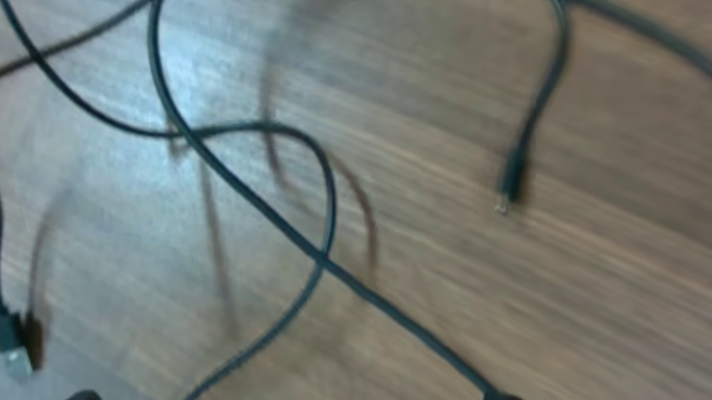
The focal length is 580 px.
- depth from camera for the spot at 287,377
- 23.1 cm
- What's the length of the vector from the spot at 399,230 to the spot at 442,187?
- 2.4 cm
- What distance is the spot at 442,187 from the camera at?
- 23.4 cm
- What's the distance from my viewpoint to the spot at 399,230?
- 23.4 cm
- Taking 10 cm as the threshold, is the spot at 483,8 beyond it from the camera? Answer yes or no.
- yes
